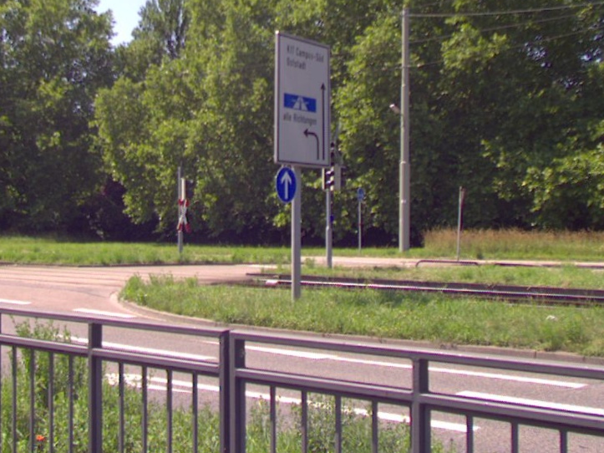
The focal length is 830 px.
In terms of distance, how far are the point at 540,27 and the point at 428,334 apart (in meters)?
37.2

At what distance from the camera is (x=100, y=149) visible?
60.8 metres

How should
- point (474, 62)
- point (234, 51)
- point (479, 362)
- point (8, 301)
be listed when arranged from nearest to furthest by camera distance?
point (479, 362) < point (8, 301) < point (474, 62) < point (234, 51)

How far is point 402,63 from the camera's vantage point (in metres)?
41.8

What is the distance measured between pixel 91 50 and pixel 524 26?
35628 mm

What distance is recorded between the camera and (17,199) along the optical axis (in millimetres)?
62081

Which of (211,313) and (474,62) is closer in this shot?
(211,313)

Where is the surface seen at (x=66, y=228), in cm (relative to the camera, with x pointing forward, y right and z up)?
(6836, -1993, -17)

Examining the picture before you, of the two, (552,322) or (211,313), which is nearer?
(552,322)

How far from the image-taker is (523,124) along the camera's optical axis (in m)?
43.1

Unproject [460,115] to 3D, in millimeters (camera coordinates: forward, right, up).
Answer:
(49711, 8894, 6185)

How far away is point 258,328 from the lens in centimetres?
1311

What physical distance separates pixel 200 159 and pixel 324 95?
39619 mm

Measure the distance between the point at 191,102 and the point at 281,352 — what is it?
1814 inches

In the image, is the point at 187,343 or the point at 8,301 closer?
the point at 187,343

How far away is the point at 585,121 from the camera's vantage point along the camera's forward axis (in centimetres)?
4264

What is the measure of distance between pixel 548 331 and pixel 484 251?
82.2 feet

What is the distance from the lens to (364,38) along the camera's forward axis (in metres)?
45.4

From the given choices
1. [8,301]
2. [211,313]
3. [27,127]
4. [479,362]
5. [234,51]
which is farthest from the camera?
[27,127]

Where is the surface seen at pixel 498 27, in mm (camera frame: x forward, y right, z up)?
(45840, 10128, 10198)

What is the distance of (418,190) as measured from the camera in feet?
142

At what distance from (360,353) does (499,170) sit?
107ft

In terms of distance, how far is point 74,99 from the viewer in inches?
2483
